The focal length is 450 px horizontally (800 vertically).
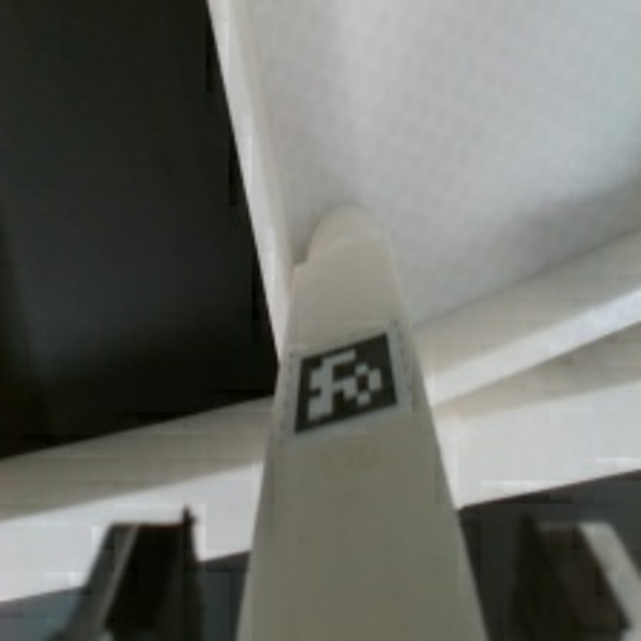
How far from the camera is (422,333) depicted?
0.581ft

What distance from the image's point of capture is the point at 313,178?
0.17m

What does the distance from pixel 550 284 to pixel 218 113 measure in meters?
0.13

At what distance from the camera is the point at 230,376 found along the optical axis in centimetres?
19.0

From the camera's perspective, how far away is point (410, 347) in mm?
101

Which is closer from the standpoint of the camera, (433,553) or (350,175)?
(433,553)

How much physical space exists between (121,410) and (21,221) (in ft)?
0.19

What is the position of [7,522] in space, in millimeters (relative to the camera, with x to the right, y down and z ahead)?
(-122, 45, 173)

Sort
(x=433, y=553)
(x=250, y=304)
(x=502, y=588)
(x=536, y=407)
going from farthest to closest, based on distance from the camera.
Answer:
1. (x=502, y=588)
2. (x=250, y=304)
3. (x=536, y=407)
4. (x=433, y=553)

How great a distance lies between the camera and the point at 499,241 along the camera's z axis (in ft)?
0.57

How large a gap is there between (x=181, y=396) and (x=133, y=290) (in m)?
0.03

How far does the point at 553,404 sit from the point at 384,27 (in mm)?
95

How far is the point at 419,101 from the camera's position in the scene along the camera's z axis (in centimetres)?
16.4

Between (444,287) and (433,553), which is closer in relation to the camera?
(433,553)

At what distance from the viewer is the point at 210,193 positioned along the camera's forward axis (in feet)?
0.57

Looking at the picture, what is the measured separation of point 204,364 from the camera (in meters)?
0.19

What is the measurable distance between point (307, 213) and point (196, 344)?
0.06 metres

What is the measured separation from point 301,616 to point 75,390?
16.7 cm

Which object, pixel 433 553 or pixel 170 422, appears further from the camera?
pixel 170 422

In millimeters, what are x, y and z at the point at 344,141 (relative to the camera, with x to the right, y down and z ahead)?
(7, -36, 168)

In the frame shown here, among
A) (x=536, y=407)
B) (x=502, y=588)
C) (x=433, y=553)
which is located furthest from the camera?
(x=502, y=588)

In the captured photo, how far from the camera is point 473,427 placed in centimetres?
16.1

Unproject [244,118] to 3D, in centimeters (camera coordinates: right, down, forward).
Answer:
(-2.5, -3.4, 14.0)
